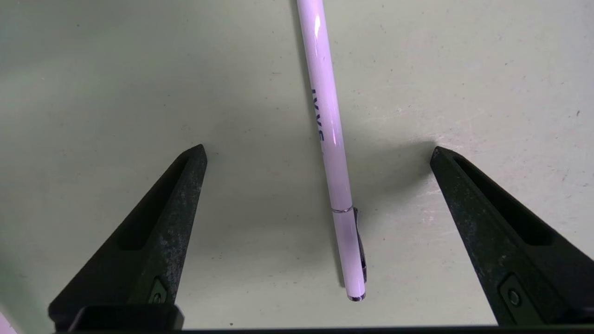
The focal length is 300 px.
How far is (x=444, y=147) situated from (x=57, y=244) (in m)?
0.172

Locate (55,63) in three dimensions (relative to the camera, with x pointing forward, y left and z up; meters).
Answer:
(0.109, 0.089, 0.039)

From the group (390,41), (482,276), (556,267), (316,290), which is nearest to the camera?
(556,267)

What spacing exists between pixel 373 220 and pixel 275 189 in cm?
4.5

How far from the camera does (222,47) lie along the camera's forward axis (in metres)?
0.108

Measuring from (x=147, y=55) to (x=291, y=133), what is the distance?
0.198 feet

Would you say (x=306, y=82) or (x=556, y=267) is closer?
(x=556, y=267)

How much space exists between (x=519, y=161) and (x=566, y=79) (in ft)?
0.112

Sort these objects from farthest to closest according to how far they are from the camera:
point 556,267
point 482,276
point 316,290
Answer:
point 316,290 > point 482,276 > point 556,267

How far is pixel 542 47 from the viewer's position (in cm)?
10.9

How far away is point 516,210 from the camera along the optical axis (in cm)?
8.3

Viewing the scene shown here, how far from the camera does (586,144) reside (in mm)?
120

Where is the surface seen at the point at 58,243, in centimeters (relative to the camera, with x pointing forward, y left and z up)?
(13.2, 10.6, -3.3)

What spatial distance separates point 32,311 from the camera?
14.4cm

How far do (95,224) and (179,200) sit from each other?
0.217 ft

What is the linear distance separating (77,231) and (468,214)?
0.509ft

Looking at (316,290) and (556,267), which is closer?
(556,267)

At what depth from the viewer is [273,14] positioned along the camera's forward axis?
10.5cm

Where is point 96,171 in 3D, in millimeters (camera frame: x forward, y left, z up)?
(122, 82, -1)

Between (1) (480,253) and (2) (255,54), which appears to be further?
(2) (255,54)

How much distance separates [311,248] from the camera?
134mm

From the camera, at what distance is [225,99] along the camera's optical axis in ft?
0.374

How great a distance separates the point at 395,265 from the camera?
0.450 ft
